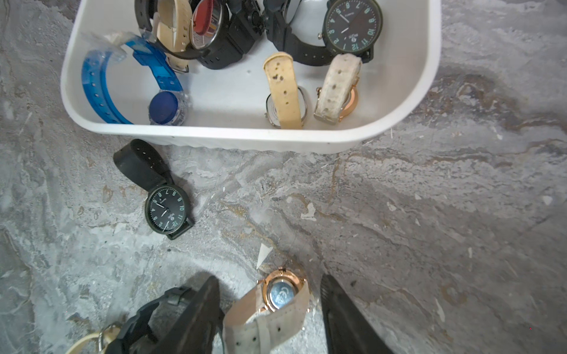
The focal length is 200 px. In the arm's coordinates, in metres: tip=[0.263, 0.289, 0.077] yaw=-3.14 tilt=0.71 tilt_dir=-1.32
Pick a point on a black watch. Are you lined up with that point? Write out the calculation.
Black watch: pixel (167, 211)
Spot straight below the gripper: (290, 262)
Offset right in the picture ≈ -0.108 m
Offset up in the picture ≈ 0.036 m
Picture right, in the arm's axes = (cos(yaw), sin(yaw)) = (cos(-3.14), sin(-3.14)) = (-1.000, -0.002)
Picture up, in the arm's axes = (-sin(yaw), cos(yaw)) = (0.002, -1.000)
Move = offset right × picture right + offset up × picture up = -0.108 × (-1.000, -0.002) + 0.036 × (0.002, -1.000) = (0.108, -0.036) m
Goal = tip + move = (0.263, 0.289) + (0.108, -0.036) = (0.371, 0.253) m
Distance to move = √(0.108² + (-0.036)²) = 0.114 m
Lined up (within 0.02 m)? 0.114 ≥ 0.02, so no
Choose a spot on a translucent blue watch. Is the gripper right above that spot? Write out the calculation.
Translucent blue watch: pixel (101, 92)
Spot straight below the gripper: (290, 262)
Offset right in the picture ≈ -0.119 m
Offset up in the picture ≈ 0.108 m
Picture right, in the arm's axes = (cos(yaw), sin(yaw)) = (cos(-3.14), sin(-3.14)) = (-1.000, -0.002)
Picture up, in the arm's axes = (-sin(yaw), cos(yaw)) = (0.002, -1.000)
Move = offset right × picture right + offset up × picture up = -0.119 × (-1.000, -0.002) + 0.108 × (0.002, -1.000) = (0.119, -0.108) m
Goal = tip + move = (0.263, 0.289) + (0.119, -0.108) = (0.382, 0.181) m
Distance to move = √(0.119² + (-0.108)²) = 0.161 m
Lined up (within 0.02 m)? 0.161 ≥ 0.02, so no
